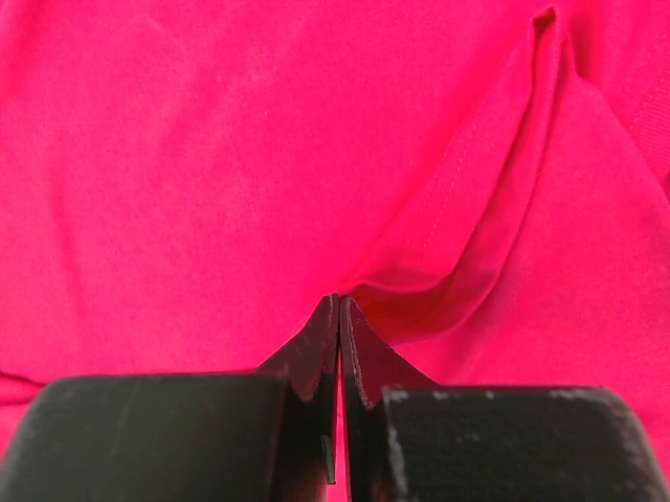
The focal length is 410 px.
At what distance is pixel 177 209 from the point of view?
19.9cm

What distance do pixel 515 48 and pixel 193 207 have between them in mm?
150

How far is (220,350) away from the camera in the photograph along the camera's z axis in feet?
0.708

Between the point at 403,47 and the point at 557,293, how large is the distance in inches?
4.24

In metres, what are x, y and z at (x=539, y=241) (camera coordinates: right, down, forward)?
(0.072, -0.006, 0.151)

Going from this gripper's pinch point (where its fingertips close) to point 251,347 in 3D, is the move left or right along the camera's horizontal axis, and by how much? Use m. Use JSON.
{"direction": "left", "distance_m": 0.045}

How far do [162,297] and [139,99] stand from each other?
3.87 inches

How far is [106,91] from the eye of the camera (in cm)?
19.1

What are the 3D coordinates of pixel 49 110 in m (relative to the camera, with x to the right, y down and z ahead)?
(-0.146, -0.073, 0.203)

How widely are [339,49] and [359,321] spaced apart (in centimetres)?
10.5

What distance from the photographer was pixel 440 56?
14.6 centimetres

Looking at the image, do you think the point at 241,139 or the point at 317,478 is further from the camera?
the point at 241,139

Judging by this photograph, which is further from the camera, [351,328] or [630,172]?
[630,172]

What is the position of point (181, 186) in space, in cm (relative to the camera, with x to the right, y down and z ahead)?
(-7.7, -3.4, 19.4)

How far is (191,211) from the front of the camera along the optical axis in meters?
0.197

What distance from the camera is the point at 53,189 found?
0.218m

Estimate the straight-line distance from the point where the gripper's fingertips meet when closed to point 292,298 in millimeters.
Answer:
50

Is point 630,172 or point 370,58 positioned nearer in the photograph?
point 630,172

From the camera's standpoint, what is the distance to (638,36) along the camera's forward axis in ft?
0.411

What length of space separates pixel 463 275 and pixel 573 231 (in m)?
0.042

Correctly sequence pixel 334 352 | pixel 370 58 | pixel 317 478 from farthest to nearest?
pixel 370 58, pixel 334 352, pixel 317 478

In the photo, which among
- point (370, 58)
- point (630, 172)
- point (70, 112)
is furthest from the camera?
point (70, 112)

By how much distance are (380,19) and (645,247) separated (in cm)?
12.2

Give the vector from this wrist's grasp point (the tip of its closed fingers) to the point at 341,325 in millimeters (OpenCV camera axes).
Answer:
(1, 1, -35)

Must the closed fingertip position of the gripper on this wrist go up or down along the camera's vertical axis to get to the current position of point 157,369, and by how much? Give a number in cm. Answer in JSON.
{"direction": "down", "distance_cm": 4.6}

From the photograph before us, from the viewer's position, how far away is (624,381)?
0.155 metres

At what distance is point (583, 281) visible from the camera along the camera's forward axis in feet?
0.491
